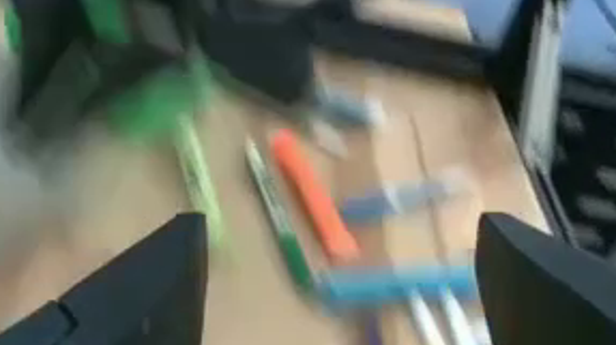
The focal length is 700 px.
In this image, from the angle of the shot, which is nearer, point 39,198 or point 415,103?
point 39,198

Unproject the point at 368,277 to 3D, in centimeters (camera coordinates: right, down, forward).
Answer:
(3.8, 6.7, 45.5)

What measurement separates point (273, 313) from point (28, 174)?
163 millimetres

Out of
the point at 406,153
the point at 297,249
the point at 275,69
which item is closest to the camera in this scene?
the point at 275,69

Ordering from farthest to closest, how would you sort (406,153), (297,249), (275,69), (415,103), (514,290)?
(415,103)
(406,153)
(297,249)
(275,69)
(514,290)

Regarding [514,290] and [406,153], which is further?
[406,153]

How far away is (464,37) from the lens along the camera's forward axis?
2.423ft

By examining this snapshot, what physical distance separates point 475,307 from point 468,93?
0.28 m

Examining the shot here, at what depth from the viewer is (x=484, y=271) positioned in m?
0.11

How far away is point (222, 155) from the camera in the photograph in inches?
20.40

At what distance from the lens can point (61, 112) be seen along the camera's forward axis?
0.29m

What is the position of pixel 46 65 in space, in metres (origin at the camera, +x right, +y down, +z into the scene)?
(-0.112, -0.046, 0.290)

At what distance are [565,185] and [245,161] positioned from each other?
40.5cm

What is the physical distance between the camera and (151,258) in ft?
0.29

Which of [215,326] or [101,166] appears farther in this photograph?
[101,166]

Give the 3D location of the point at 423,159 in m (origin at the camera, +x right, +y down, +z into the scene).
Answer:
(0.096, -0.011, 0.586)

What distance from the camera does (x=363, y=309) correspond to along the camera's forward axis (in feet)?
1.46

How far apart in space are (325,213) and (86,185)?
0.16 metres

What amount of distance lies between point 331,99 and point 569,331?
0.53 m

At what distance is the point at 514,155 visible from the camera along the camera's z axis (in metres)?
0.63

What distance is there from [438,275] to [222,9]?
273 millimetres

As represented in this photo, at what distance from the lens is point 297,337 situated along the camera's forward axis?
16.32 inches

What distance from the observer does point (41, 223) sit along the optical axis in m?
0.42
